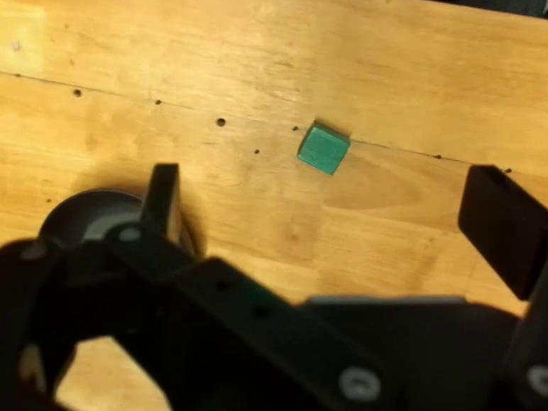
Width across the small teal-green cube, please.
A: 4.1 centimetres
B: 17.4 centimetres
C: 10.8 centimetres
D: 6.7 centimetres

A

What's the distance to the small teal-green cube from the camera position?
A: 50.2 centimetres
B: 86.3 centimetres

A

